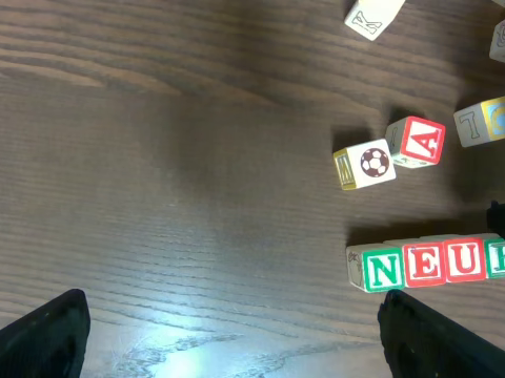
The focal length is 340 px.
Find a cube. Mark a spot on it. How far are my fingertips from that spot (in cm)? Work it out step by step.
Where the fingertips would meet: at (228, 310), depth: about 9.5 cm
Cube: at (489, 121), depth: about 24.8 cm
Ahead = object depth - fingertip depth = 24.8 - 9.5 = 15.3 cm
Right of the fingertips: about 19.0 cm
Down from the fingertips: about -8.4 cm
Total distance = sqrt(ahead^2 + right^2 + down^2) = sqrt(15.3^2 + 19.0^2 + (-8.4)^2) = 25.8 cm
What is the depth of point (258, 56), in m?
0.272
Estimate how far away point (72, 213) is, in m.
0.258
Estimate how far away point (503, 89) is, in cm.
28.2
